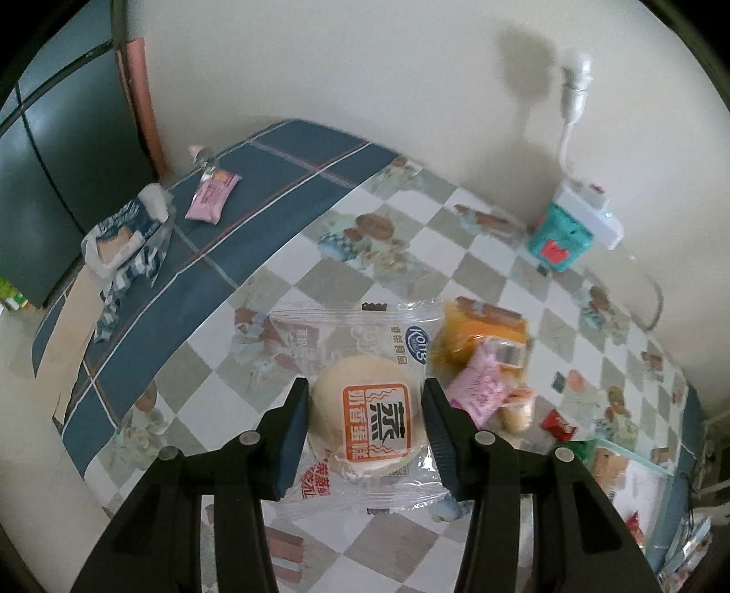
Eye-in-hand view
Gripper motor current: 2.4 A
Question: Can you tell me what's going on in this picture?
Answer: A black two-fingered gripper has a clear-wrapped round snack between its fingers above a checkered table scattered with other packaged items.

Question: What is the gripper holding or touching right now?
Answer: A clear-wrapped round snack

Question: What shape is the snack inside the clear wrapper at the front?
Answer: Round and flat

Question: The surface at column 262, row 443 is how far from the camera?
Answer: 7.2 cm

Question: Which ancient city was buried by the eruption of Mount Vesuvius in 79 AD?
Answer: Pompeii

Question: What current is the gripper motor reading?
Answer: The gripper motor current is 2.4 A.

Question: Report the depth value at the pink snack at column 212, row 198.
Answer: 31.3 cm

